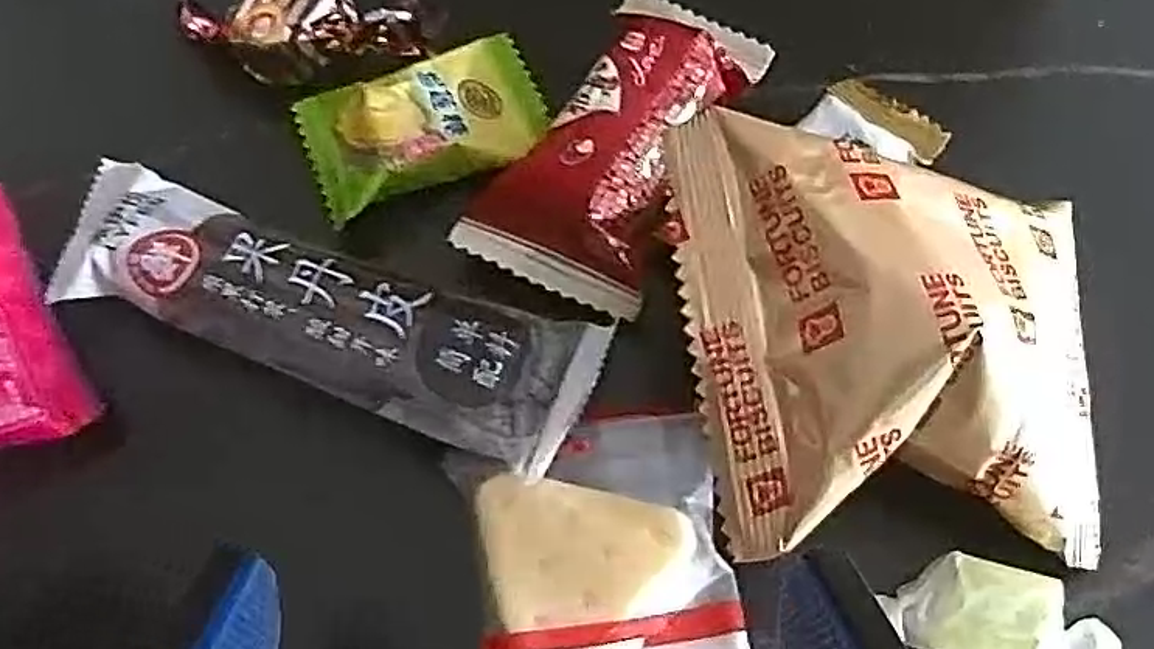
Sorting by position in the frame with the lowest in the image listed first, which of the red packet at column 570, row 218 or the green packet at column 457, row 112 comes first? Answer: The red packet
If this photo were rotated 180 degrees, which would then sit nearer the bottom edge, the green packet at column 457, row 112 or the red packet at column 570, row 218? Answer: The green packet
